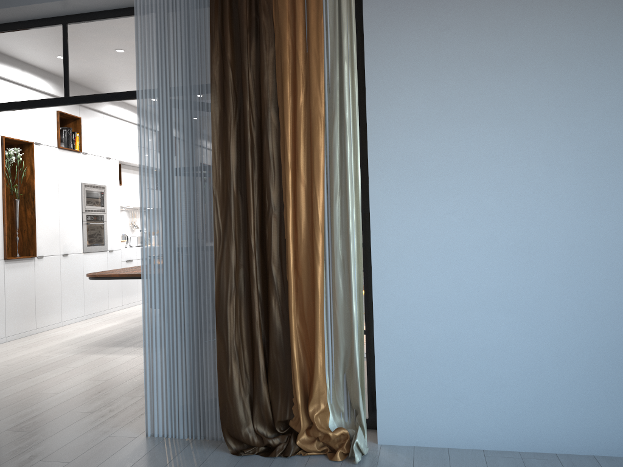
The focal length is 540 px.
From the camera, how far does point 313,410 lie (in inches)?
113

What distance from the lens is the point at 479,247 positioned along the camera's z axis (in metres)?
2.88

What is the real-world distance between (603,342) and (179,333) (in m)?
2.31

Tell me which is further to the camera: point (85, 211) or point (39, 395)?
point (85, 211)

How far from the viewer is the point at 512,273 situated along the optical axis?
9.34 feet

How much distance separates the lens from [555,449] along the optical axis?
2.80 meters

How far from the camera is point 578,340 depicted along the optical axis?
2.78 meters

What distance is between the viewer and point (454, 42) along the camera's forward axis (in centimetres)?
292

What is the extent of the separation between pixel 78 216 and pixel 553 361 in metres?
6.65

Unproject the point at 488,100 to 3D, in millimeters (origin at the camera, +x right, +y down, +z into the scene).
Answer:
(944, -638, 2881)

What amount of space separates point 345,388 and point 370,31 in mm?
1985

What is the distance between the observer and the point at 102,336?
6.39m

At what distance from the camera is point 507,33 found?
2.86m

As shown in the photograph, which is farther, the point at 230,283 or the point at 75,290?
the point at 75,290

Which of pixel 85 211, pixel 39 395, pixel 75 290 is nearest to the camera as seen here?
pixel 39 395

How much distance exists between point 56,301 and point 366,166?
553 centimetres

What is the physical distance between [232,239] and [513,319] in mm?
1566

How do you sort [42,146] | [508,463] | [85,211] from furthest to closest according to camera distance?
1. [85,211]
2. [42,146]
3. [508,463]

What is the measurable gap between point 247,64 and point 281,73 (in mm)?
193

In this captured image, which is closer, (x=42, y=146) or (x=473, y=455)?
(x=473, y=455)

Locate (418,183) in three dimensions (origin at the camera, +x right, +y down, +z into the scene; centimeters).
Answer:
(58, -20, 295)

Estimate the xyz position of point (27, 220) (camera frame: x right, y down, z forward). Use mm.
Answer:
(-3553, 13, 6738)

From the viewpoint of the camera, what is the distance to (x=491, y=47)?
2878 mm
